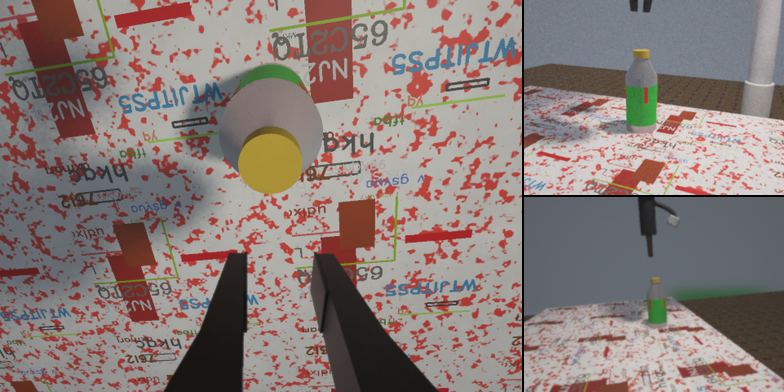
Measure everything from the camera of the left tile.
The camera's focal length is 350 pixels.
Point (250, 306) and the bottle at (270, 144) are 291 millimetres apart.
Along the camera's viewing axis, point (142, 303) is 410 millimetres out.
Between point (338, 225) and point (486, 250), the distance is 150 millimetres.
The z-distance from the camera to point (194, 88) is 300 millimetres.
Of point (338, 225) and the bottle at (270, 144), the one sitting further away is point (338, 225).
